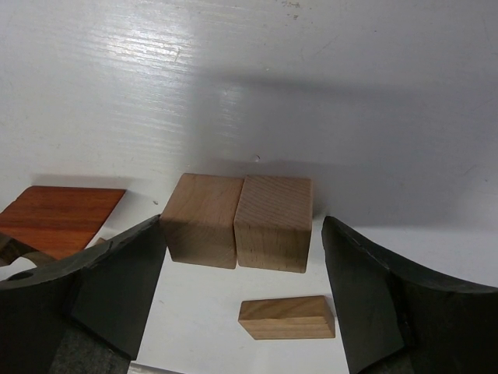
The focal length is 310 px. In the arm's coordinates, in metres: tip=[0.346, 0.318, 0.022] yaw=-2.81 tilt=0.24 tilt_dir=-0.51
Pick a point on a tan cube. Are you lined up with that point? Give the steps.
Tan cube: at (198, 216)
Going straight down, the gripper lands at: (244, 223)
Offset right in the picture: about -0.014 m
Offset up in the picture: about 0.023 m
Picture right, in the arm's axes = (cos(yaw), sin(yaw)) = (cos(-2.81), sin(-2.81)) = (-0.946, -0.326)
Picture up, in the arm's axes = (-sin(yaw), cos(yaw)) = (0.326, -0.946)
Move = offset right * picture right + offset up * picture up = -0.014 * (-0.946, -0.326) + 0.023 * (0.326, -0.946) = (0.021, -0.017) m
Target = tip + move = (0.346, 0.318) + (0.021, -0.017) = (0.367, 0.301) m
Length of the move = sqrt(0.021^2 + (-0.017)^2) = 0.027 m
Lined up (within 0.02 m)? 0.027 >= 0.02, so no
